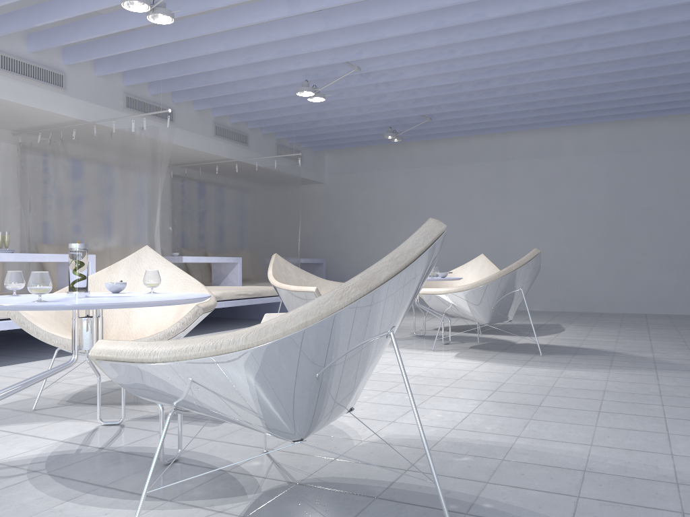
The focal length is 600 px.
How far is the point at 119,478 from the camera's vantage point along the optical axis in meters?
1.80

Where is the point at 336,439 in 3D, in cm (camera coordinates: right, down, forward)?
(-3, 66, 219)

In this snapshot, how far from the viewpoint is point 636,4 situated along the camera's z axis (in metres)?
4.27

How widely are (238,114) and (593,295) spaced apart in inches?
207

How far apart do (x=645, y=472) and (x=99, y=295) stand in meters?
1.91

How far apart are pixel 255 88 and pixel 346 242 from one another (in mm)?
3938

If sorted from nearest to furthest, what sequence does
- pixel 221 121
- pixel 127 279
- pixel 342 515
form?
1. pixel 342 515
2. pixel 127 279
3. pixel 221 121

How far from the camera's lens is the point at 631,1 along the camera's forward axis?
4.28m

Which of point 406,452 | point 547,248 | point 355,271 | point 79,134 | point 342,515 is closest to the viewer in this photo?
point 342,515

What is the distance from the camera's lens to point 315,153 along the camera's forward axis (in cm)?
953

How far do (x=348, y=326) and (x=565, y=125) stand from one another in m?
7.30

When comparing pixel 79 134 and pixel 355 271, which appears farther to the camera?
pixel 355 271

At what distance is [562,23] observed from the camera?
177 inches

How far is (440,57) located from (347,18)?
1124 mm

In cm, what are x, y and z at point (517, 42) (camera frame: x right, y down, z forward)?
(143, -180, 498)

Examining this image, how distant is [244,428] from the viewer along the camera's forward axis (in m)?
2.35

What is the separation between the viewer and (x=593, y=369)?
12.0 ft

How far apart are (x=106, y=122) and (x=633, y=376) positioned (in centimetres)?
502

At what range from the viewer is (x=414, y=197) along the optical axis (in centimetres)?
916

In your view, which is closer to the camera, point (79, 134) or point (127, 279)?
point (127, 279)

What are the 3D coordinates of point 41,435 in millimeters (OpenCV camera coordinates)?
(-1153, 672, 2270)

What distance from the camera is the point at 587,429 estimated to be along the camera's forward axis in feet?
7.57
